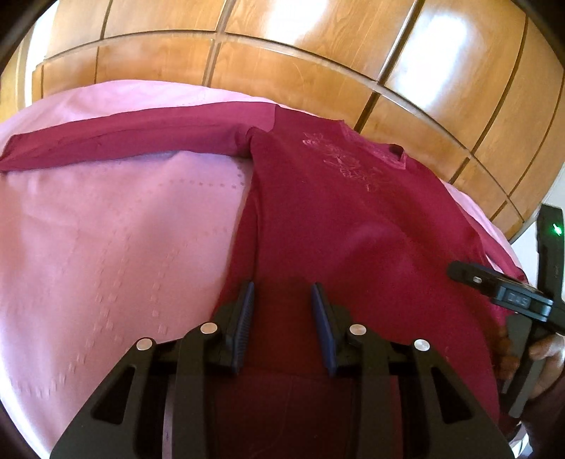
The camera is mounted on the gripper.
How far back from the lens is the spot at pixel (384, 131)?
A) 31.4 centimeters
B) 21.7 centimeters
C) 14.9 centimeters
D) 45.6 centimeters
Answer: D
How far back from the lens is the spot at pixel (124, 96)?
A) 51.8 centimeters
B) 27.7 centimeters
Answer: B
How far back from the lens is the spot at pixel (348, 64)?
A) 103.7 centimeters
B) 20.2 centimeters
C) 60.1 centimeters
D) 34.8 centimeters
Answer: D
